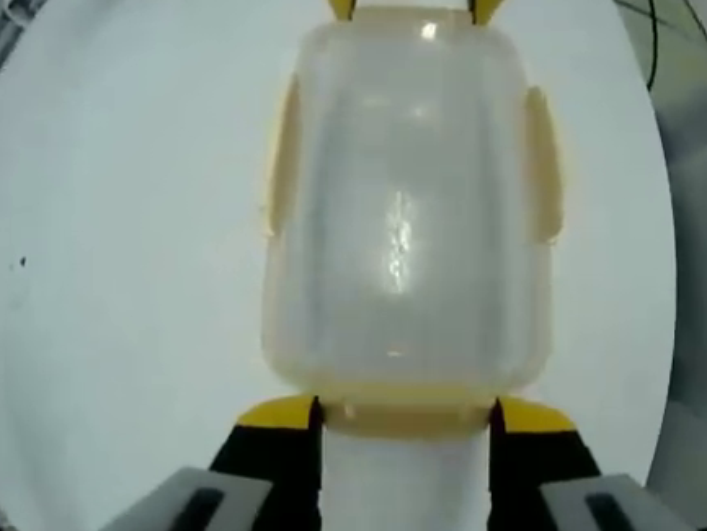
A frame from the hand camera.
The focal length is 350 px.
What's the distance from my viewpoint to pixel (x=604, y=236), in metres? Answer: Roughly 0.180 m
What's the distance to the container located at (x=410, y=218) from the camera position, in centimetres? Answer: Roughly 17.8 cm
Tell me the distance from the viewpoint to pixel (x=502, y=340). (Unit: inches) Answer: Roughly 6.4 in
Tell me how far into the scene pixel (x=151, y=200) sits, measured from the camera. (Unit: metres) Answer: Roughly 0.224 m
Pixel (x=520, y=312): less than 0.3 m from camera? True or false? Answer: True
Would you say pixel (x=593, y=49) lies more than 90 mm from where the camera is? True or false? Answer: True
